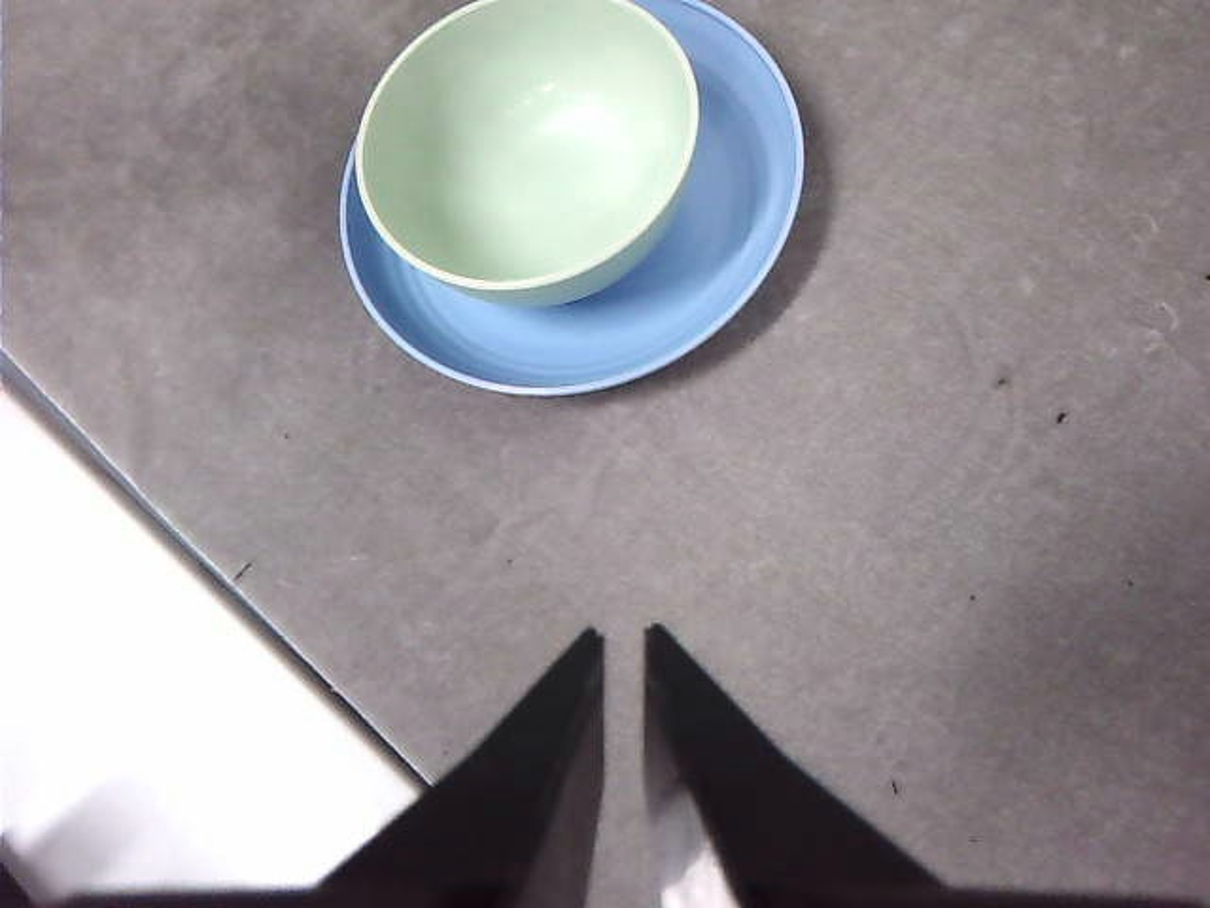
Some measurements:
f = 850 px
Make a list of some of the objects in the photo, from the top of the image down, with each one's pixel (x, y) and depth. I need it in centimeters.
- light green bowl: [515, 152]; 38.5 cm
- blue plate: [736, 214]; 36.4 cm

